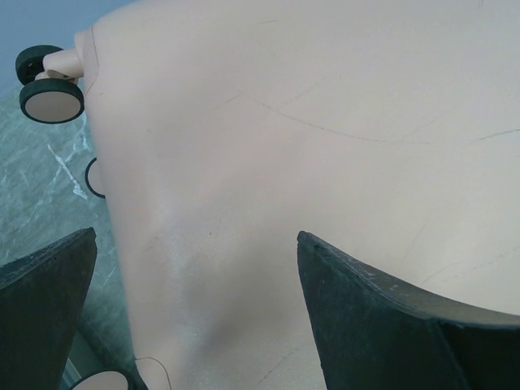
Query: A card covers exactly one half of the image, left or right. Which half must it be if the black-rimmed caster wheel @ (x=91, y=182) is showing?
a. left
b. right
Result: b
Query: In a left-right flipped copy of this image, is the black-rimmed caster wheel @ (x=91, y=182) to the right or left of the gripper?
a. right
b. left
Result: a
